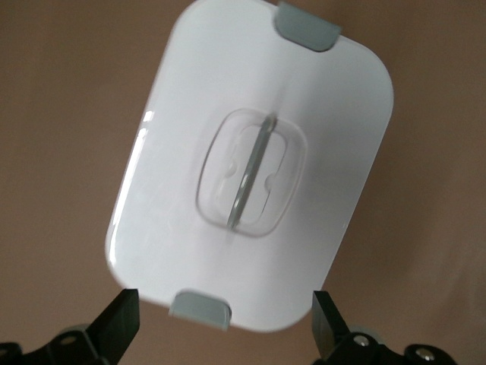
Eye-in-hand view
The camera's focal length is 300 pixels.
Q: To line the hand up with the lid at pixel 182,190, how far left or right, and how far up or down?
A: Left by 52 mm / up by 46 mm
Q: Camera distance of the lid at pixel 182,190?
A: 291 mm
